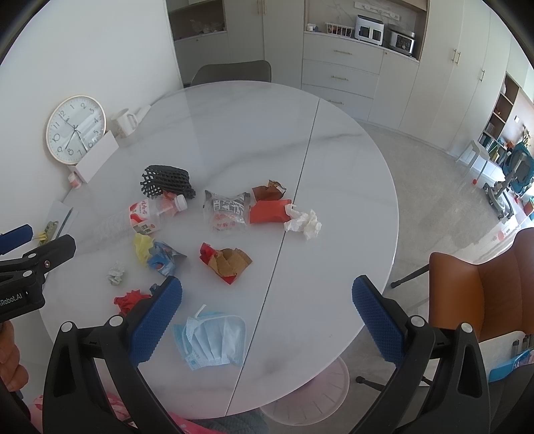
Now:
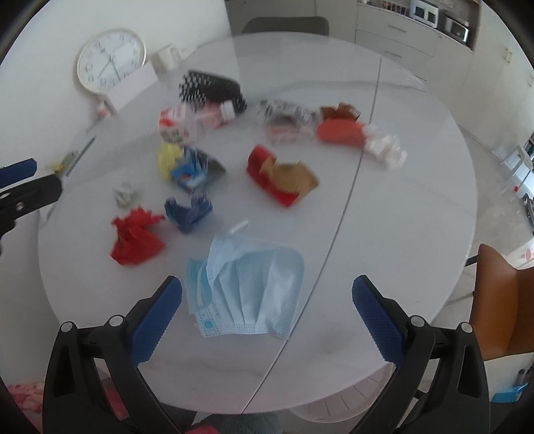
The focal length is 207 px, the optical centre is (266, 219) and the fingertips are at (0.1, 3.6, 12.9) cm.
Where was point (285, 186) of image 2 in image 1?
[226, 272]
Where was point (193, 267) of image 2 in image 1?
[178, 331]
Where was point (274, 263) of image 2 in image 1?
[226, 323]
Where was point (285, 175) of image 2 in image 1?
[226, 261]
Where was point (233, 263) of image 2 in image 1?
[202, 324]
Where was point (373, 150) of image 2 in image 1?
[291, 229]
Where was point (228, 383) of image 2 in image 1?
[212, 397]
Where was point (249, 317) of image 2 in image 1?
[216, 356]
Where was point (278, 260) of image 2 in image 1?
[228, 321]
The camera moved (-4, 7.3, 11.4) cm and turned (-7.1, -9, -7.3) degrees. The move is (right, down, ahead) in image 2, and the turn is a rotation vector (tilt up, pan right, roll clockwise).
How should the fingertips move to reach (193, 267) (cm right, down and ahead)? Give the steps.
In image 1: (178, 331)
Lens distortion: too large to triangulate
Estimated depth ≈ 17.7 cm
Right of the camera ≈ -6.7 cm
Down from the camera ≈ 4.4 cm
Offset = (right, down, depth) - fingertips = (-6.7, 4.4, 17.7) - (0.1, 3.6, 12.9) = (-6.8, 0.8, 4.8) cm
Between the fingers? no
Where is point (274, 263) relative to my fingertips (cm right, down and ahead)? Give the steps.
In image 1: (226, 323)
Lens distortion: too large to triangulate
Estimated depth ≈ 20.1 cm
Right of the camera ≈ 0.9 cm
Down from the camera ≈ 4.4 cm
Offset = (right, down, depth) - fingertips = (0.9, 4.4, 20.1) - (0.1, 3.6, 12.9) = (0.8, 0.8, 7.2) cm
Between the fingers? no
